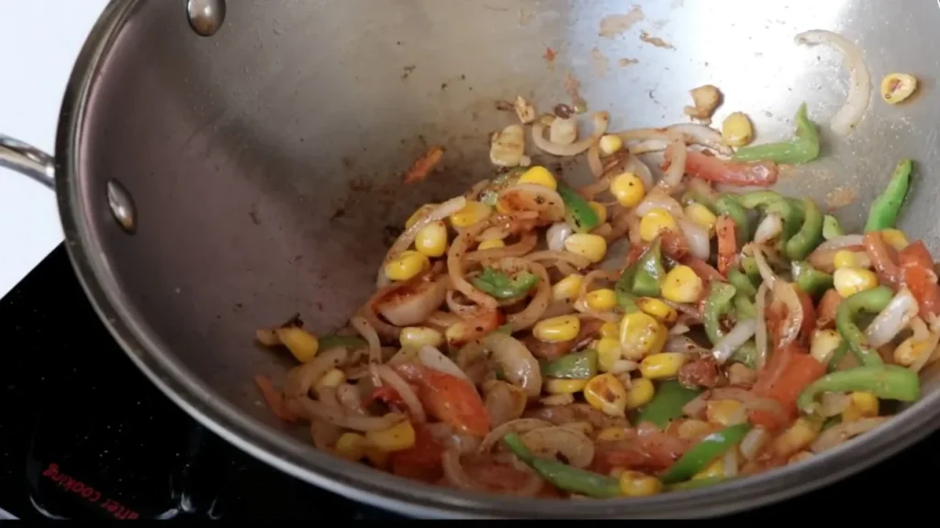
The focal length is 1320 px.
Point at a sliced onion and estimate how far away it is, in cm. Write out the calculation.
Pixel: (341, 415)
Endpoints: (287, 405), (403, 420)
Apparent span = sqrt((403 - 287)**2 + (420 - 405)**2) = 117 px
Real span ~ 3.1 cm
Depth = focal length * real span / apparent span = 1320 * 3.1 / 117 = 35.0 cm
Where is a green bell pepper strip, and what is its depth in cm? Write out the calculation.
Pixel: (866, 382)
Endpoints: (803, 389), (919, 379)
Apparent span = sqrt((919 - 803)**2 + (389 - 379)**2) = 116 px
Real span ~ 2.9 cm
Depth = focal length * real span / apparent span = 1320 * 2.9 / 116 = 33.0 cm
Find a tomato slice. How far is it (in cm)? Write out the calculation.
Pixel: (448, 399)
Endpoints: (397, 365), (488, 428)
Apparent span = sqrt((488 - 397)**2 + (428 - 365)**2) = 111 px
Real span ~ 3.0 cm
Depth = focal length * real span / apparent span = 1320 * 3.0 / 111 = 35.7 cm
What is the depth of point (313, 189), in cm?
40.3
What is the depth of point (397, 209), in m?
0.419
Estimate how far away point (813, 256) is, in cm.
38.5
